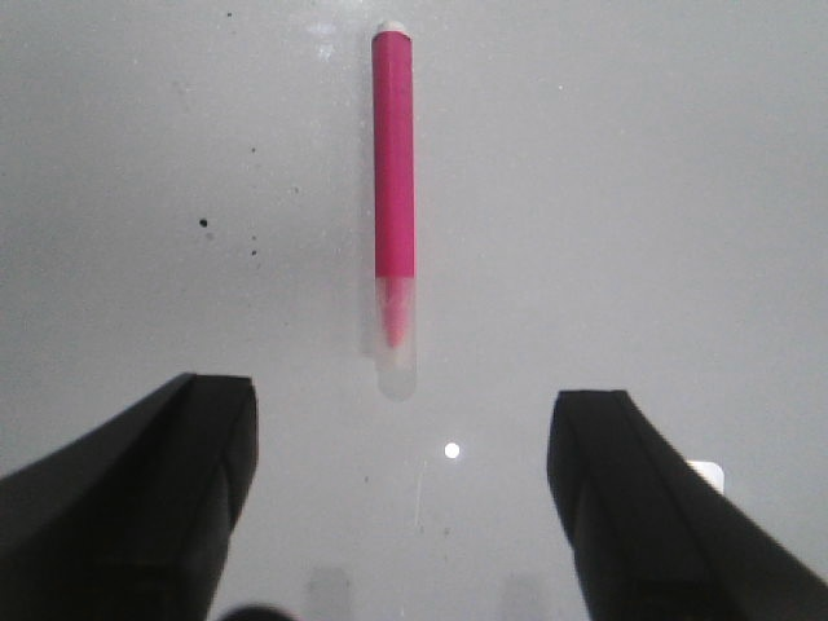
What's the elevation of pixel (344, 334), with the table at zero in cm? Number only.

0.0

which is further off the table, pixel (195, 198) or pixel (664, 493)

pixel (664, 493)

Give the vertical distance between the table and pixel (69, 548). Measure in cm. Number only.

18.2

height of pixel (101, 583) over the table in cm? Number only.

18.0

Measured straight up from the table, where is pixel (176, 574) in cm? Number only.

17.9

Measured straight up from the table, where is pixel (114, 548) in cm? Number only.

17.8

